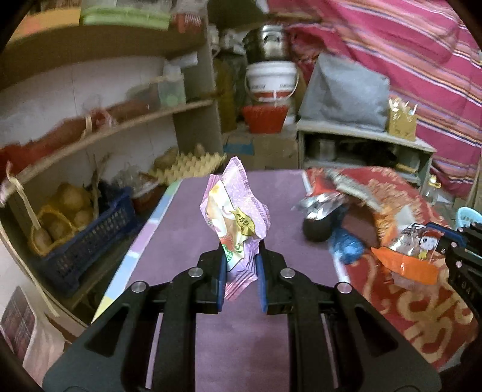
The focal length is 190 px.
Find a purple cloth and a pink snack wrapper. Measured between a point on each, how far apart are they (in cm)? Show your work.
Purple cloth: at (241, 346), depth: about 15.6 cm
Pink snack wrapper: at (230, 207), depth: about 11.2 cm
Difference in the image plane: about 16.4 cm
Depth difference = 15.6 - 11.2 = 4.4 cm
Distance = sqrt(difference in the image plane^2 + depth difference^2) = sqrt(16.4^2 + 4.4^2) = 17.0 cm
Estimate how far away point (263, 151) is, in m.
0.788
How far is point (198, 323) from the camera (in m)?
0.184
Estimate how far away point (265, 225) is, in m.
0.107
